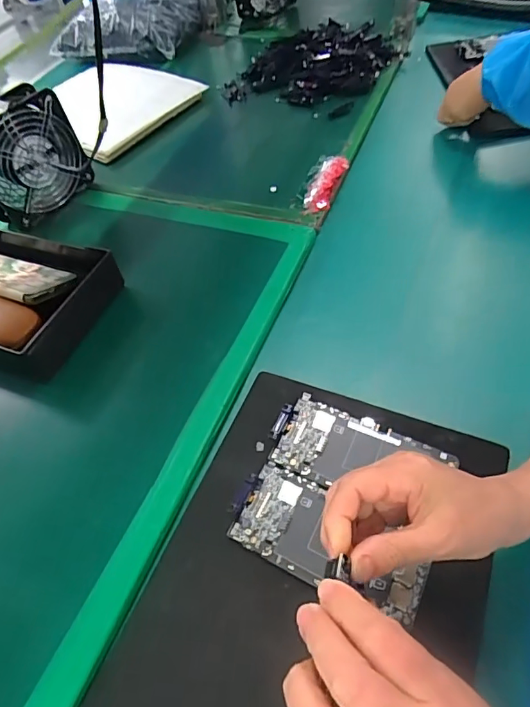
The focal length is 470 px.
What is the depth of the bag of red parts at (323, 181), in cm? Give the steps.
Edges: (338, 155), (308, 213)
Real size ≈ 9.5 cm
Size in the image = √((338 - 308)² + (213 - 155)²) = 65 px
Depth = focal length × real size / size in the image = 470 × 9.5 / 65 = 68.7 cm
